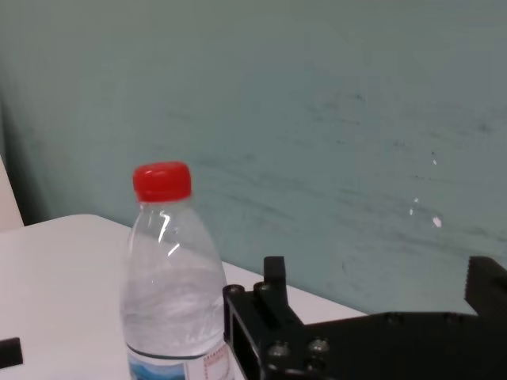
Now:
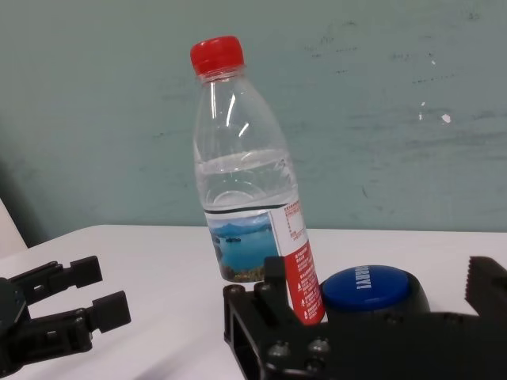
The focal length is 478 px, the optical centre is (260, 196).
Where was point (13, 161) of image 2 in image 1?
[23, 127]
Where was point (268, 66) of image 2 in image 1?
[271, 114]
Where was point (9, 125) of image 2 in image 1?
[23, 93]
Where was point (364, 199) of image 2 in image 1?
[342, 273]
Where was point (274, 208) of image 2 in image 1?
[193, 359]
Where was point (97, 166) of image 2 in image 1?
[97, 158]
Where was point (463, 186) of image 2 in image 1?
[442, 294]
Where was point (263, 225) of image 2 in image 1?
[178, 376]
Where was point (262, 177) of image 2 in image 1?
[186, 325]
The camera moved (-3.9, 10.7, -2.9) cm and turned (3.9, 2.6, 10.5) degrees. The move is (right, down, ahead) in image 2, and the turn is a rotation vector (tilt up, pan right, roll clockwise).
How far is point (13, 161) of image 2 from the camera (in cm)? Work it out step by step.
Match in image 1: (23, 127)
Lens distortion: small
Without the rotation = (23, 127) rotated by (-3.9, -2.6, -10.5) degrees = (-9, 206)
Shift in y = 206 - 161 = 45 px
Pixels from centre = 206 - 196 = 10 px
Depth = (focal length × move down - pixels from centre × move ahead) / shift = (478 × 10.7 - 10 × (-2.9)) / 45 = (5114.6 - (-29)) / 45 = 5143.6 / 45 = 114.3 cm
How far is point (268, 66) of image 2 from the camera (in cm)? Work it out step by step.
Match in image 1: (271, 114)
Lens distortion: small
Without the rotation = (271, 114) rotated by (-3.9, -2.6, -10.5) degrees = (237, 148)
Shift in y = 148 - 66 = 82 px
Pixels from centre = 148 - 196 = -48 px
Depth = (focal length × move down - pixels from centre × move ahead) / shift = (478 × 10.7 - (-48) × (-2.9)) / 82 = (5114.6 - 139.2) / 82 = 4975.4 / 82 = 60.7 cm
